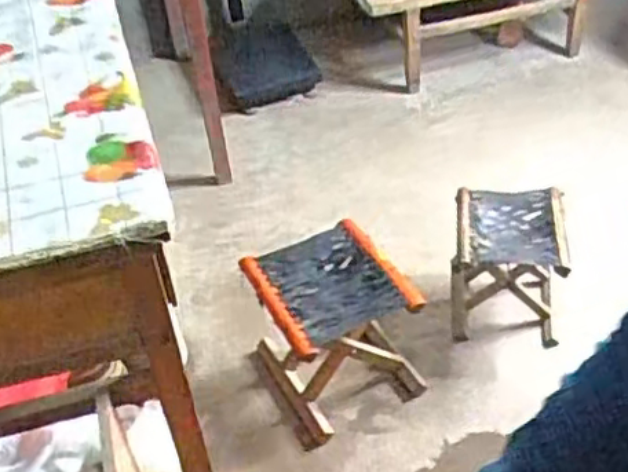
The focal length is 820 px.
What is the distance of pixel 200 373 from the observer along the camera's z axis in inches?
72.75

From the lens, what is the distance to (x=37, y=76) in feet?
4.434

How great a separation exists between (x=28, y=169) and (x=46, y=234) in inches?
6.11

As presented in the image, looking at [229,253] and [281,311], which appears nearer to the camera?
[281,311]

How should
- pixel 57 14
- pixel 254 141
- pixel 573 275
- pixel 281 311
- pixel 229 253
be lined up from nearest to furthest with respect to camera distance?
pixel 57 14
pixel 281 311
pixel 573 275
pixel 229 253
pixel 254 141

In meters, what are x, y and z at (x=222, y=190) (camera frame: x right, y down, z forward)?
(-0.249, -0.124, 2.280)

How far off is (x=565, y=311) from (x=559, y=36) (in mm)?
1106

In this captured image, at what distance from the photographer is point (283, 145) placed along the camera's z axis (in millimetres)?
2440

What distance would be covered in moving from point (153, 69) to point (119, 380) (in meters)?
1.664

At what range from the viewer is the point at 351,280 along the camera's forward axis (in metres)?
1.687

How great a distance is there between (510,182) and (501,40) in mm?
438

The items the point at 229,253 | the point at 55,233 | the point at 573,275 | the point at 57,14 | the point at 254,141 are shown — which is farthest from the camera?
the point at 254,141

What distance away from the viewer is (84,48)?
4.633 ft

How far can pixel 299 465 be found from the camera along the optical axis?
167.8cm

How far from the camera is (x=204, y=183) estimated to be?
238.8 centimetres

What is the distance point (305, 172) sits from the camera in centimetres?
228.1

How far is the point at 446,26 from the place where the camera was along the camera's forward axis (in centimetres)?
247.6

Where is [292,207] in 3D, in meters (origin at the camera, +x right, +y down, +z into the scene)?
(-0.056, -0.077, 2.221)

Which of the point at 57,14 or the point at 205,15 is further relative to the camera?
the point at 205,15

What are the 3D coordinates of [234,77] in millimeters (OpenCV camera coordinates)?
(-221, -446, 2356)

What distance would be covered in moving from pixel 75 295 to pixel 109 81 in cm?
39.9

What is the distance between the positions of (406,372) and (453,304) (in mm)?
217
